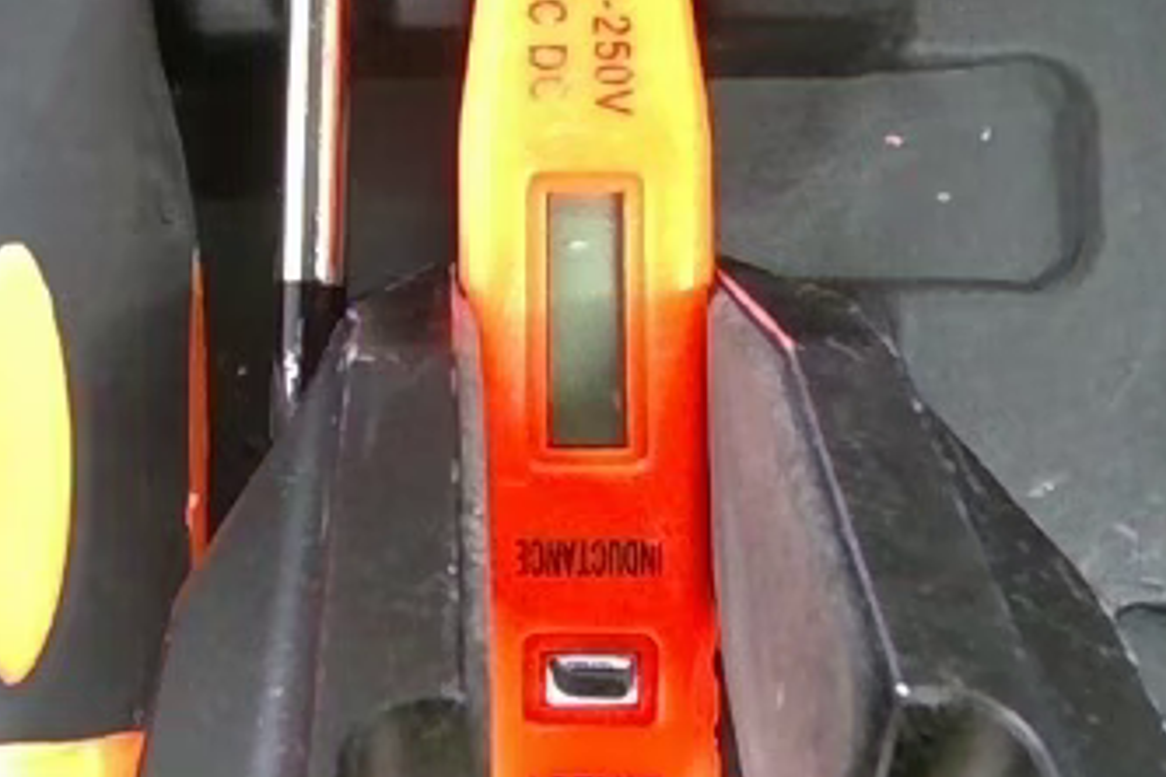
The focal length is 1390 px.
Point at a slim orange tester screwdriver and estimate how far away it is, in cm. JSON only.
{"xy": [583, 110], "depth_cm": 9.3}
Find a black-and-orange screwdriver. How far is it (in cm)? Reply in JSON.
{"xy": [43, 407], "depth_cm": 9.7}
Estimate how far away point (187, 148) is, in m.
0.111
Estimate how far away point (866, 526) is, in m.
0.067
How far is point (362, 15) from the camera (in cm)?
10.5
